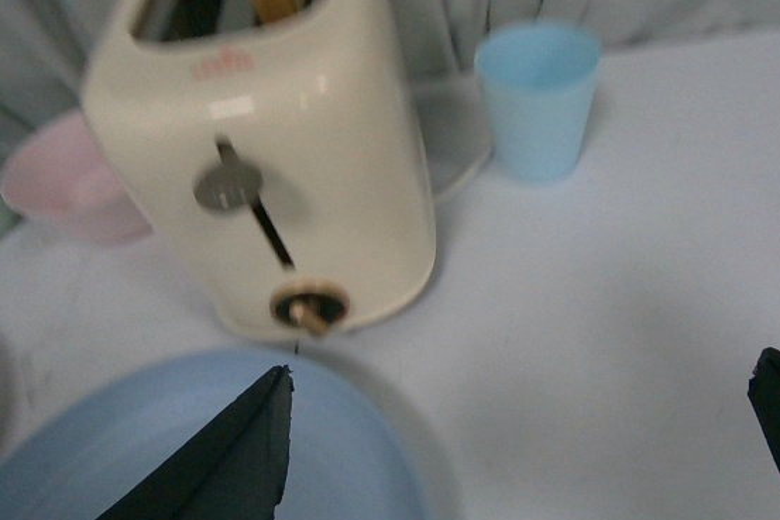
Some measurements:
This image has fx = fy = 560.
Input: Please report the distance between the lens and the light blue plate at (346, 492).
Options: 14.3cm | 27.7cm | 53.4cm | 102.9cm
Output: 27.7cm
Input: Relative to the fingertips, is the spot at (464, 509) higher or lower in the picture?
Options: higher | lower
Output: lower
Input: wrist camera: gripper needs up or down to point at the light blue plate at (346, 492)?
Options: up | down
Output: down
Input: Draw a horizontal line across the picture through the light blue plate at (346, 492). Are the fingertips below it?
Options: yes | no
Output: no
